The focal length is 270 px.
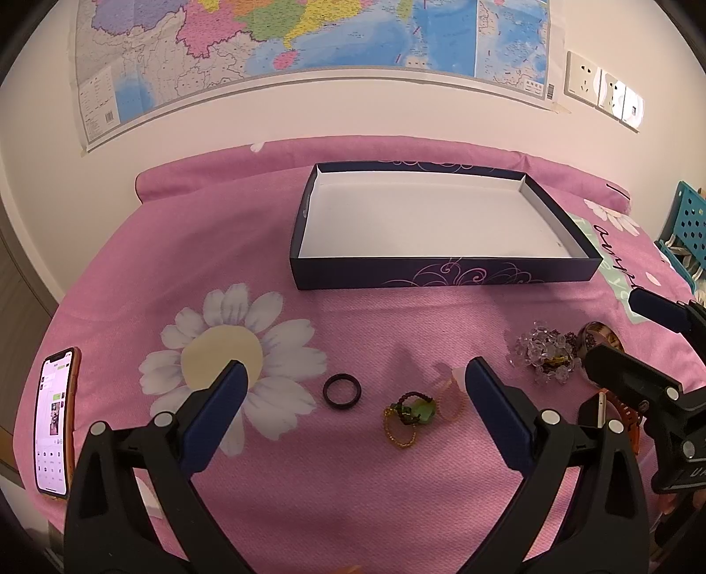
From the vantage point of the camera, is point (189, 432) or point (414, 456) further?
point (414, 456)

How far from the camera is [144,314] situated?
7.40 inches

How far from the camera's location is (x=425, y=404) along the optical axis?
135 mm

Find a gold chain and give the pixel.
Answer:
[388, 432]

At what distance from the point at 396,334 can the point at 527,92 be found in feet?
1.427

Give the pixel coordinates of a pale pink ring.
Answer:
[450, 399]

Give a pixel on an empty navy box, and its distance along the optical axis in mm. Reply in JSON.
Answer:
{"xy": [446, 269], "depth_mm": 194}

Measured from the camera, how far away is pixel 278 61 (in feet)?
0.924

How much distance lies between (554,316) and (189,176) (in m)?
0.537

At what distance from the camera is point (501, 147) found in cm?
36.3

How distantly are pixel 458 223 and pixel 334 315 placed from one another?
0.168 meters

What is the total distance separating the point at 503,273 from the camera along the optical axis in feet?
0.649

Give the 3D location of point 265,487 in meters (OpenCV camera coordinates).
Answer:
(-0.047, 0.106, 0.107)

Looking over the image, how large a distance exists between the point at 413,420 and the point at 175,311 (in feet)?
0.652

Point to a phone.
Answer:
(55, 419)

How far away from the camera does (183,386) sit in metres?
0.146

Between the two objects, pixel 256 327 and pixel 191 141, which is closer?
pixel 256 327

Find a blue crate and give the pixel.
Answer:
(689,234)

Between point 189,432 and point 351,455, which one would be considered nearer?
point 189,432

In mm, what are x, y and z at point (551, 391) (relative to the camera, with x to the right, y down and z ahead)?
(133, 73, 138)

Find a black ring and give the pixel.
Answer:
(342, 390)

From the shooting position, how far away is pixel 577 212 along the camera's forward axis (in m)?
0.297

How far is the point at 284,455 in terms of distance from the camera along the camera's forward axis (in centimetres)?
12.2
